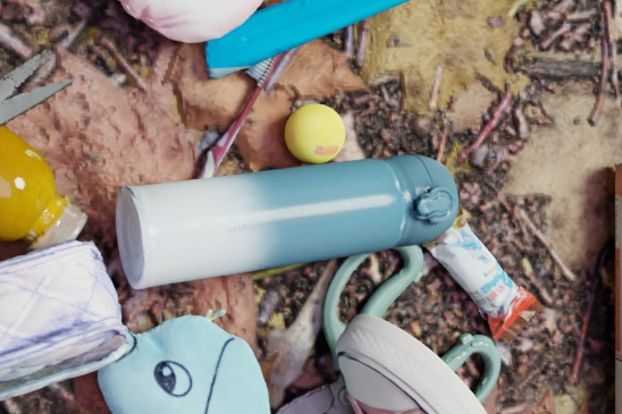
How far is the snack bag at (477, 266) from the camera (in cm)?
72.8
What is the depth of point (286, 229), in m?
0.631
